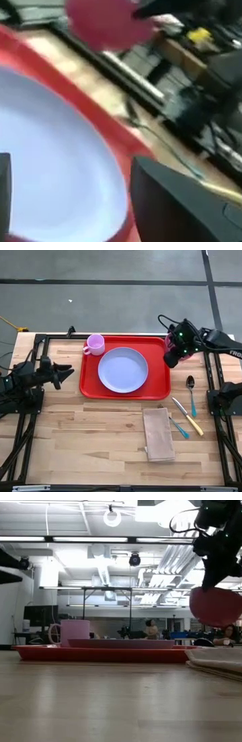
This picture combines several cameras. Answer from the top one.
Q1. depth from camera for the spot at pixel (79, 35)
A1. roughly 540 millimetres

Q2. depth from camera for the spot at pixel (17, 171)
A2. roughly 370 millimetres

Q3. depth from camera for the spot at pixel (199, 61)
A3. roughly 1881 millimetres

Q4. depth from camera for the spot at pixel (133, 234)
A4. roughly 389 millimetres

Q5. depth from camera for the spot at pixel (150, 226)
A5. roughly 94 millimetres

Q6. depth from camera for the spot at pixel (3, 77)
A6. roughly 447 millimetres

